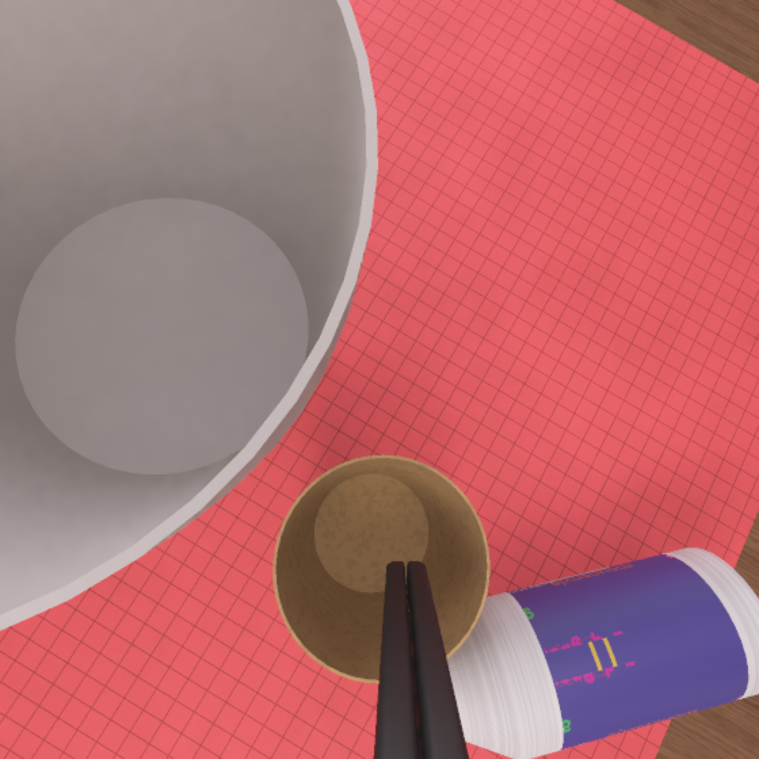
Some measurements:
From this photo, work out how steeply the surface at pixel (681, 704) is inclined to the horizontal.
Around 31 deg
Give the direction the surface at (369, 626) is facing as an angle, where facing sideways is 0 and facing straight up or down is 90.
Around 8 deg
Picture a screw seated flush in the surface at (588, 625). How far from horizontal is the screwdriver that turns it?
Around 49 deg
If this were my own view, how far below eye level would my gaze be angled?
Around 80 deg
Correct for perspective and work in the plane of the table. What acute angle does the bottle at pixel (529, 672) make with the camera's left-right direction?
Around 12 deg
